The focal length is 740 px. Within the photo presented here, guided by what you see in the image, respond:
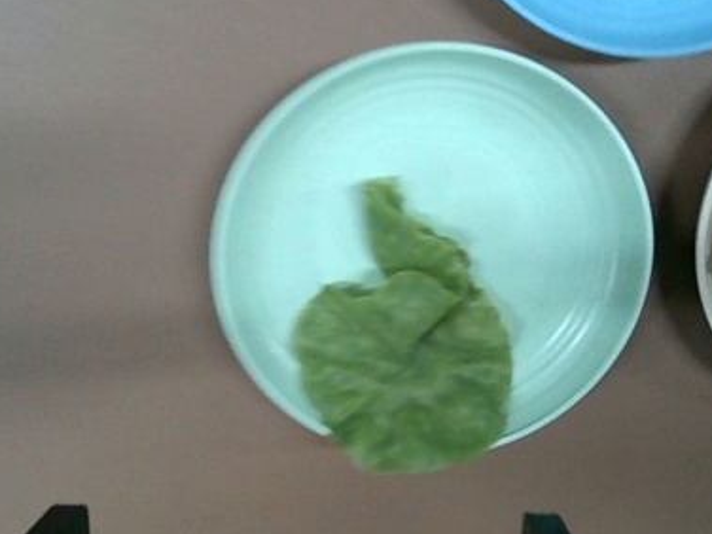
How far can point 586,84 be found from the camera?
33.6 cm

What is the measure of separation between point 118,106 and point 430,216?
153 mm

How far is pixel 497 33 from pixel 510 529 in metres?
0.270

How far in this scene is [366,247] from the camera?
35.3 centimetres

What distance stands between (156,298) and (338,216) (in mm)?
101

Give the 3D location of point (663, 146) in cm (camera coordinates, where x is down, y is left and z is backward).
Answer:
(-5.7, -14.5, -34.6)

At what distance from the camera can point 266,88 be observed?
1.096 ft

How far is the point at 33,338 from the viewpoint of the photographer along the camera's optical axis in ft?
1.221

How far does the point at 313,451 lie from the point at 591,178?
0.201 metres

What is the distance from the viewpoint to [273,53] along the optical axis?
1.080 ft

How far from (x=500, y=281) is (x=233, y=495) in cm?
18.8

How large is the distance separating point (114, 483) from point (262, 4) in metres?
0.264

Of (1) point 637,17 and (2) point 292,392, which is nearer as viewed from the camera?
(1) point 637,17

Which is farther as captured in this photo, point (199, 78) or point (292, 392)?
point (292, 392)

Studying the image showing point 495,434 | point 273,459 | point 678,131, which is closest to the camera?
point 678,131

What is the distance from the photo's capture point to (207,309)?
1.212 ft

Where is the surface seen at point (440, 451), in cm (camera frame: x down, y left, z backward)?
(9.2, -4.2, -36.5)

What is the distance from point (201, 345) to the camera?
376 mm

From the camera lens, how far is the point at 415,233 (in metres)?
0.343

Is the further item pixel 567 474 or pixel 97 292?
pixel 567 474

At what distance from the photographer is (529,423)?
37.4 cm

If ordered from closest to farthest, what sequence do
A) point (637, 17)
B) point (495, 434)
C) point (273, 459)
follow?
point (637, 17) < point (495, 434) < point (273, 459)

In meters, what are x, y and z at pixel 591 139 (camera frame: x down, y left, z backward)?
(-0.057, -0.105, -0.326)
